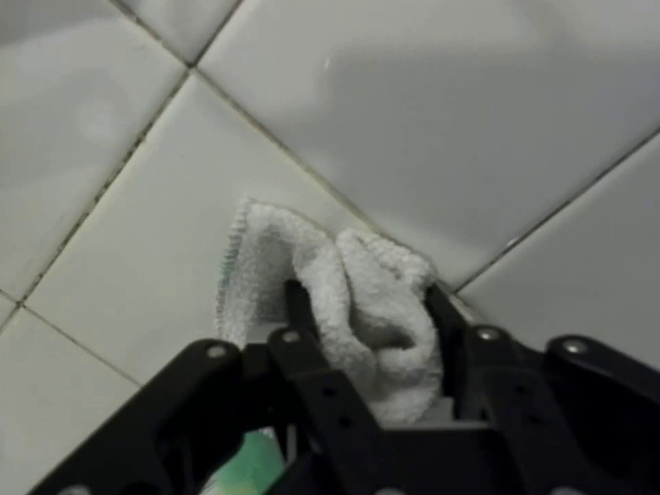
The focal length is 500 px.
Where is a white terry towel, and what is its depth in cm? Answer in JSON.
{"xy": [365, 277], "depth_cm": 15.3}
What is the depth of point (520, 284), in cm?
16.8
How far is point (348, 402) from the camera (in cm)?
9.3
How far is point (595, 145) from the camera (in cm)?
14.6
